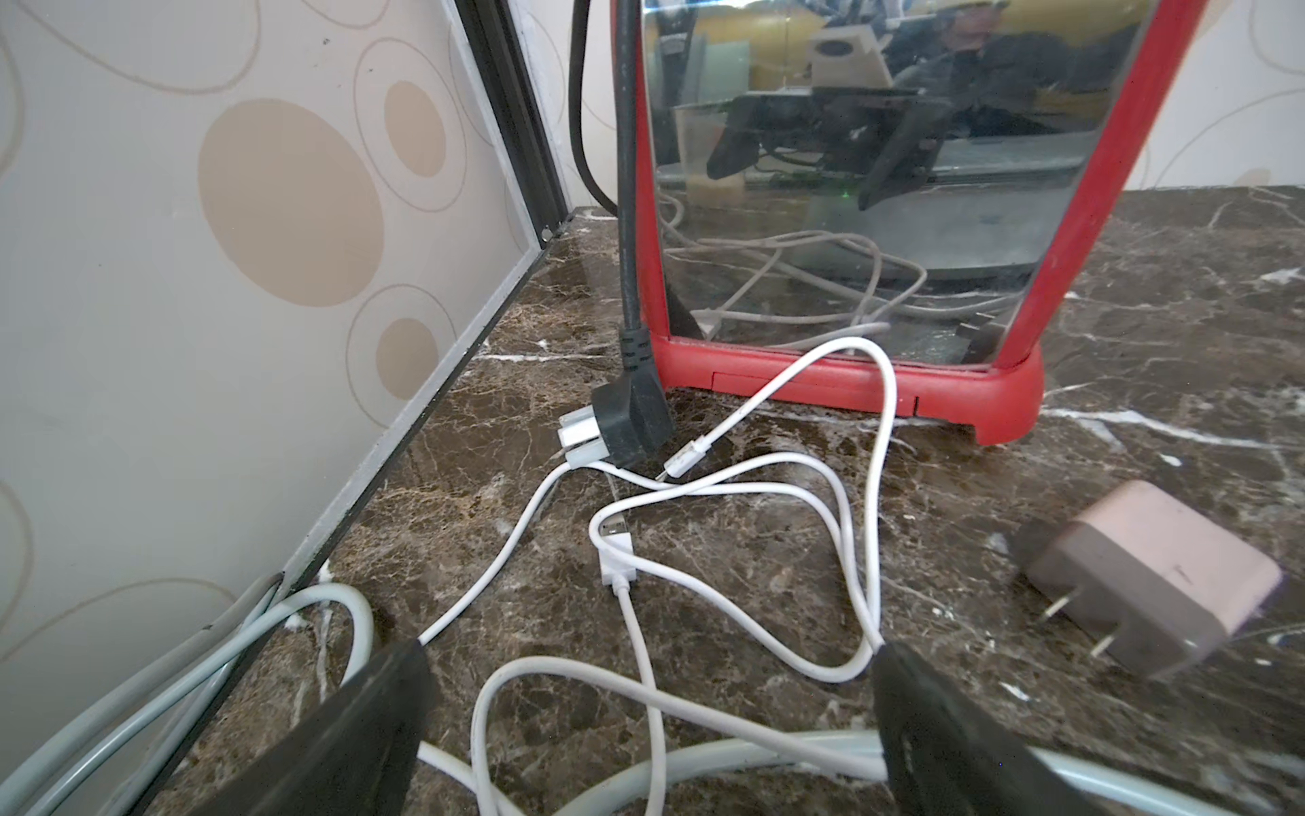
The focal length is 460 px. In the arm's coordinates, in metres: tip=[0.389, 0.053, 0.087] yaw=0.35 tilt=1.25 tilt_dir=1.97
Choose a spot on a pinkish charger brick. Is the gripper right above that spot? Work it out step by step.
Pinkish charger brick: pixel (1144, 581)
Where the gripper would land: (680, 736)
Error right in the image ~ 0.145 m
Error up in the image ~ 0.030 m
Image right, in the arm's axes = (cos(yaw), sin(yaw)) = (cos(0.35), sin(0.35)) = (0.939, 0.343)
Image up, in the arm's axes = (-sin(yaw), cos(yaw)) = (-0.343, 0.939)
Move = error right * image right + error up * image up = 0.145 * (0.939, 0.343) + 0.030 * (-0.343, 0.939) = (0.126, 0.078) m
Goal = tip + move = (0.389, 0.053) + (0.126, 0.078) = (0.515, 0.131) m
Distance to move = sqrt(0.126**2 + 0.078**2) = 0.148 m
Lined up (within 0.02 m)? 0.148 >= 0.02, so no
